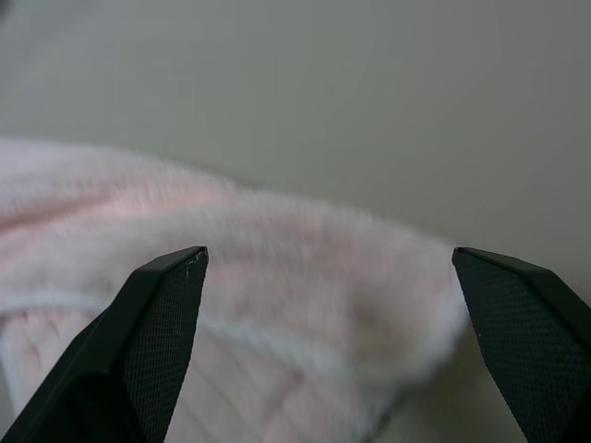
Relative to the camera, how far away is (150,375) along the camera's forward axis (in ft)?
0.215

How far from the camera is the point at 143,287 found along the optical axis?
70 mm

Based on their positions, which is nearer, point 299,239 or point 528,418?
point 528,418

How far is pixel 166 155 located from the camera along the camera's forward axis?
0.764 ft

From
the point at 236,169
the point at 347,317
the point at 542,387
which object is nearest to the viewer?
the point at 542,387

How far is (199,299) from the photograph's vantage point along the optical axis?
0.101 metres

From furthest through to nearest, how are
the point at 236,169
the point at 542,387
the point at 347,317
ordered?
the point at 236,169, the point at 347,317, the point at 542,387

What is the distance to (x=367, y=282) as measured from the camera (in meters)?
0.155

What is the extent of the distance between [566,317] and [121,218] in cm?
21.9

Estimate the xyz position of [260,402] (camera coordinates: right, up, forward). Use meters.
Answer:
(-0.011, -0.074, 0.147)

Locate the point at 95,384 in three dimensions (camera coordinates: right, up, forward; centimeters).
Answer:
(-3.0, -2.5, 5.6)

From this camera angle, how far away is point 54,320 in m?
0.203

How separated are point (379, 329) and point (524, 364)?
7.5cm

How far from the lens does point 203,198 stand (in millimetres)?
205

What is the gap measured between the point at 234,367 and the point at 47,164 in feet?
0.720

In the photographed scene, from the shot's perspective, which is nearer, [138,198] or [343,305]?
[343,305]

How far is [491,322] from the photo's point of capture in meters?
0.084

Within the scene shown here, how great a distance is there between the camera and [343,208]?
0.173 metres

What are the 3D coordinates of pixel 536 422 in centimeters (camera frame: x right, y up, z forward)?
(4.7, -3.8, 6.8)

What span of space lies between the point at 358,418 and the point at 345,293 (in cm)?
4.8

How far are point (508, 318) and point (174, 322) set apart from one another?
0.235 ft

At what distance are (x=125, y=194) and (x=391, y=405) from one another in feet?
0.630
